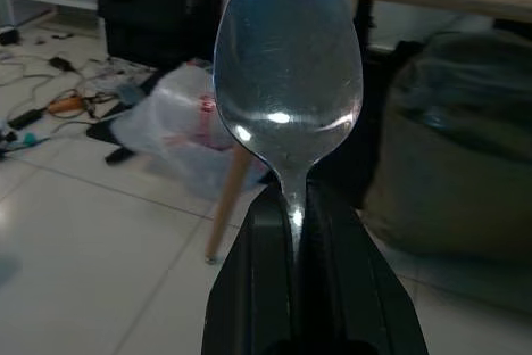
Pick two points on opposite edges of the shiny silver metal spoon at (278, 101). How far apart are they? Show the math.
Physical size ≈ 3.7 cm
Edge pixels: (216, 101), (362, 101)
Size in the image = 362 - 216 = 146 px
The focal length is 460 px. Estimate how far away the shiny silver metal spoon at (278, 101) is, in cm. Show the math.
Depth = focal length · physical size / size in the image = 460 · 3.7 / 146 = 11.7 cm
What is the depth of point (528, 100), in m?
0.854
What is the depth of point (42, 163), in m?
1.274
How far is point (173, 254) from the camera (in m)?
1.040
